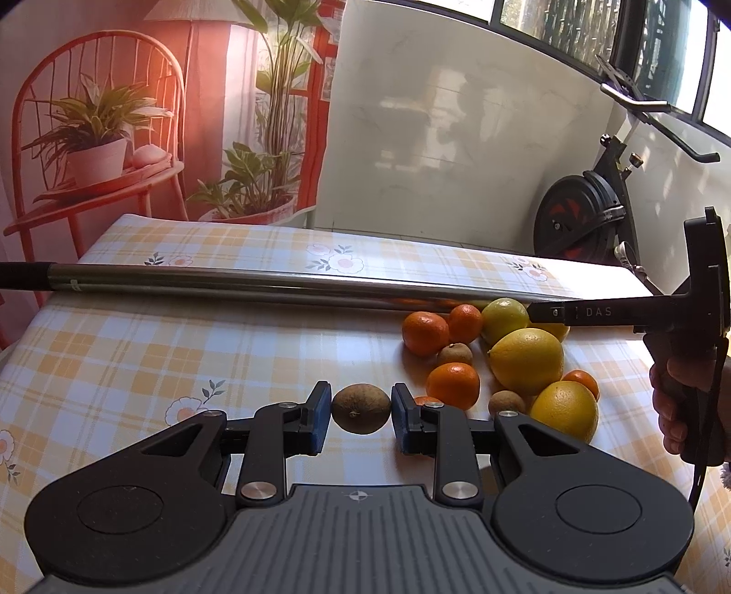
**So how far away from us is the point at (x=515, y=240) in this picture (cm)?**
153.4 cm

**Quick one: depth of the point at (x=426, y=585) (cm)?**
3.7 cm

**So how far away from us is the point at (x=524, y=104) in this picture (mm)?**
1114 mm

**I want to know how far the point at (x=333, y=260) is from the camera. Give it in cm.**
37.3 cm

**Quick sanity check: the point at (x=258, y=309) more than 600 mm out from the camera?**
no

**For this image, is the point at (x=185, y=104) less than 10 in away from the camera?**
no

